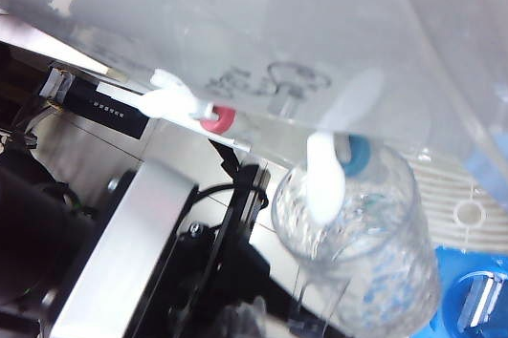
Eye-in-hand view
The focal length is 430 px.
Question: What is the lateral distance, with direction, from the gripper tips to the plastic mug near x=359, y=238? No need to be exact. Say it as you would aloud.
Answer: forty-seven millimetres right

Question: From the tips of the fingers, how far forward along the approach axis is the plastic mug near x=359, y=238? No need to be exact. Say it as you would aloud.
Answer: eighty-nine millimetres

